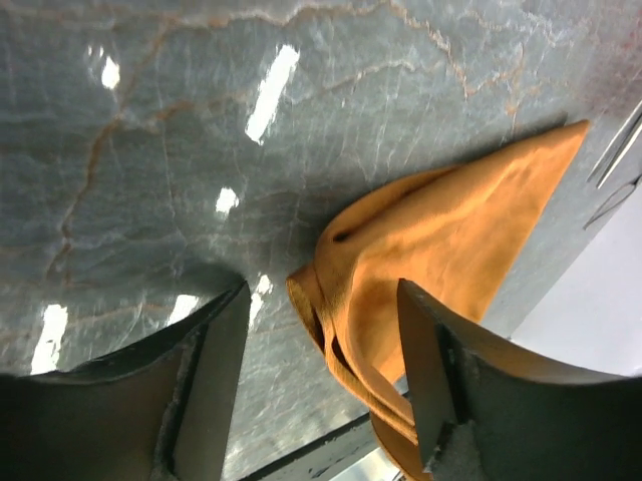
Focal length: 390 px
1. If the gripper moves 3cm in the direction it points, is it still short of the cloth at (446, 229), or not?
yes
2. Check whether the end effector's approach axis comes within 3.2cm of the cloth.
no
